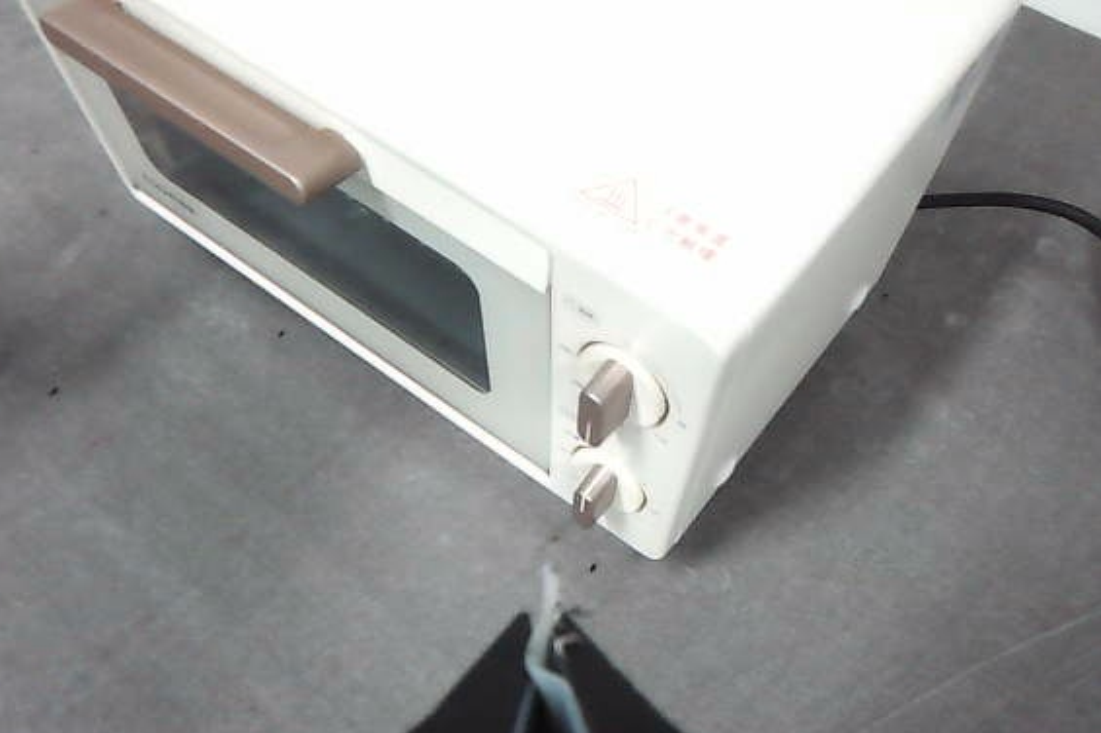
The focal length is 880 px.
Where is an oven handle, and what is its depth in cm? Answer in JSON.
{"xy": [303, 160], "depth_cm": 29.0}
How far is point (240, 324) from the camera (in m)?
0.490
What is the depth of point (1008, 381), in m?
0.481
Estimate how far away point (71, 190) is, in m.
0.533
